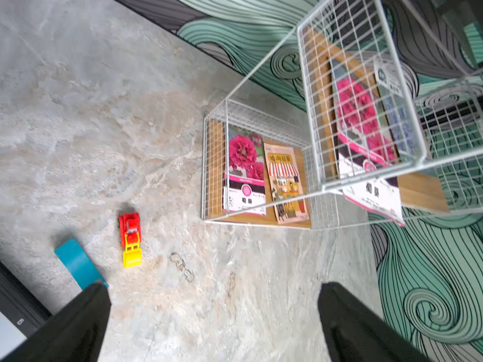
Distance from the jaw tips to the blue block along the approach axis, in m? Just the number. 0.142
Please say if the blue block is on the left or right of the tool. left
